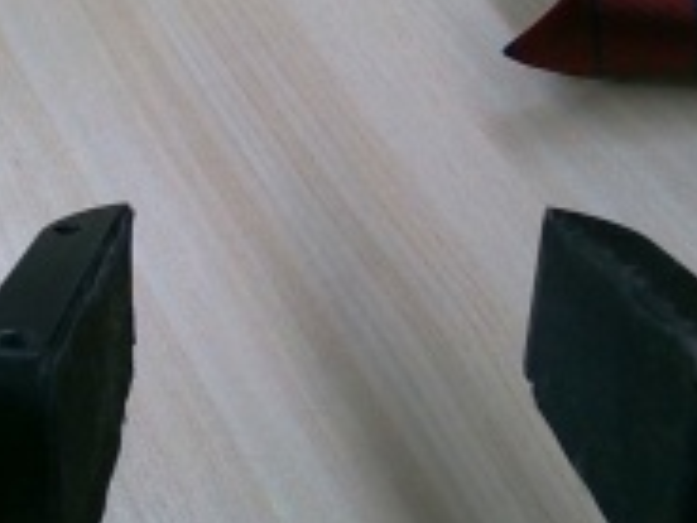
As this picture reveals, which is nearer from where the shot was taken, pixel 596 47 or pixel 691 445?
pixel 691 445

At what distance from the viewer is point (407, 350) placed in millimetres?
162

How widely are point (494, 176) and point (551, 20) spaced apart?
0.034 meters

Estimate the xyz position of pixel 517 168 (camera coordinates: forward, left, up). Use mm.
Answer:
(168, -33, 19)

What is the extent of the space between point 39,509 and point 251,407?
3.65 inches

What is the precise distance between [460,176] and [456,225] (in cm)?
1.0

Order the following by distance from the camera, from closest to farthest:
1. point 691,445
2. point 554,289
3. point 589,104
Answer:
point 691,445 → point 554,289 → point 589,104

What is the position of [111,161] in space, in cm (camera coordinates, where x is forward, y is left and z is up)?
(17.5, 5.2, 2.2)

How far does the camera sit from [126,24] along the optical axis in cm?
18.3

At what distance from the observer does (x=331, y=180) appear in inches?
6.72

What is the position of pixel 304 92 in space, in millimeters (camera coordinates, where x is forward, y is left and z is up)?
(175, 10, 36)

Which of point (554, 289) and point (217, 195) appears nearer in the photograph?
point (554, 289)

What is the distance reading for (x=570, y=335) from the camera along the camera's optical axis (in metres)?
0.097

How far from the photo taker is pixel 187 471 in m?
0.160

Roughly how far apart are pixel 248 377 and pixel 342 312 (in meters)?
0.023

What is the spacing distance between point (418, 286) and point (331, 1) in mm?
66

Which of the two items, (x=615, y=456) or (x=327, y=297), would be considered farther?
(x=327, y=297)

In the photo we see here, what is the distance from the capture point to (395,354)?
16.2 cm

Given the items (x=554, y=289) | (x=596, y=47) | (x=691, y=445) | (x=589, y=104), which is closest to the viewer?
(x=691, y=445)

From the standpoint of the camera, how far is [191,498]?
0.159 m

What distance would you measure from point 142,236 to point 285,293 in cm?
3.3

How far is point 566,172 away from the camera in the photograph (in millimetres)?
167

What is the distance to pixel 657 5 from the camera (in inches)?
5.65
